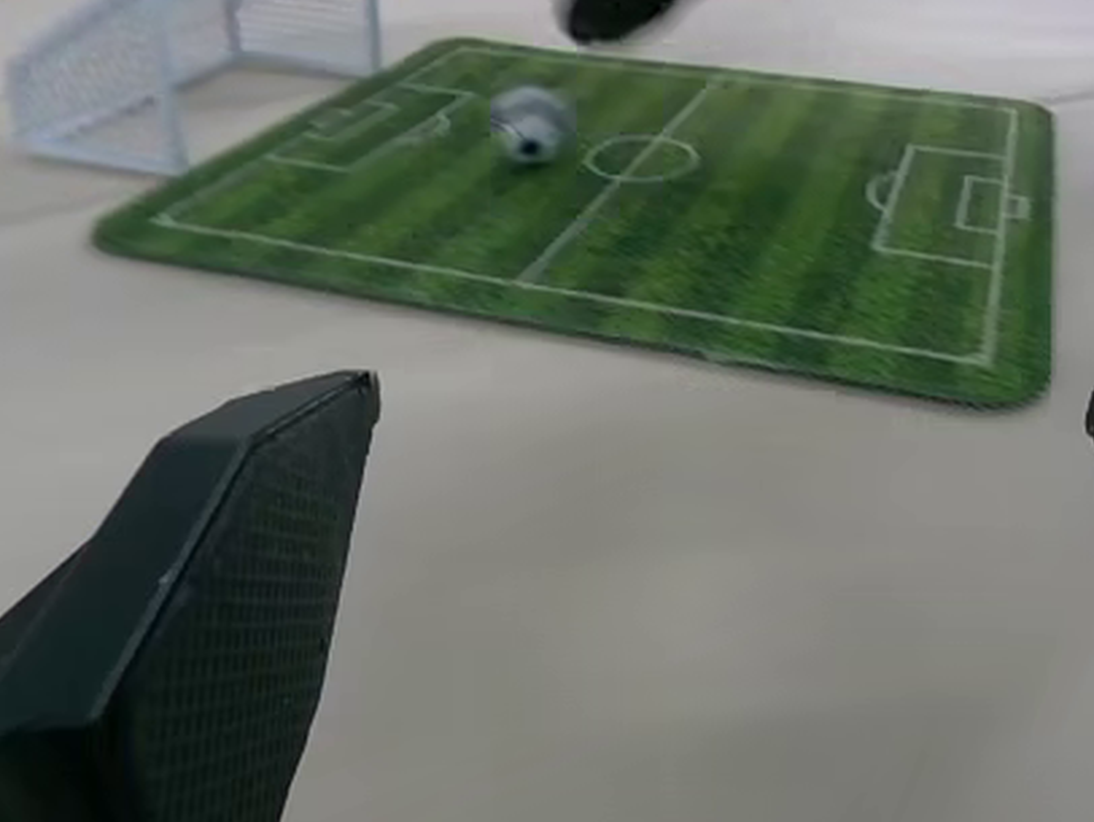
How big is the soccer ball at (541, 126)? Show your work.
True span ≈ 2.4 cm
Edges: (491, 126), (572, 126)
Apparent span = 572 - 491 = 81 px
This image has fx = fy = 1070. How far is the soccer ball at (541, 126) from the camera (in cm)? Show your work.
Distance = focal length * true span / apparent span = 1070 * 2.4 / 81 = 31.7 cm
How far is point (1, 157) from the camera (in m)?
0.314
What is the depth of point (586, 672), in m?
0.148
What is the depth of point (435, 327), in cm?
23.1
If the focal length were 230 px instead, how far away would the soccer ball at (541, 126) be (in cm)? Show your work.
Distance = focal length * true span / apparent span = 230 * 2.4 / 81 = 6.8 cm
